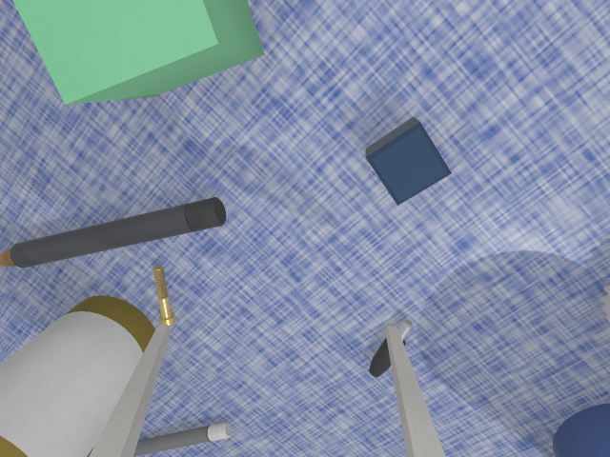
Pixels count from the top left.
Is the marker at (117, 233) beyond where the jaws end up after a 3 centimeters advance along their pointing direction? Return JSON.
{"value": true}
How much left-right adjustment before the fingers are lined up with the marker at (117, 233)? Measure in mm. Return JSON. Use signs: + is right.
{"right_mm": -75}
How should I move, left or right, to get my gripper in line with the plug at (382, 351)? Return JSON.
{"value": "right"}
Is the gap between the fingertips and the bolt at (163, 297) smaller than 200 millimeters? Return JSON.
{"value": true}
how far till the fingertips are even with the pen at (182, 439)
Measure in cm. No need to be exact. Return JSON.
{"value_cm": 1}
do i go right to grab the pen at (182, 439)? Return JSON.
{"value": false}
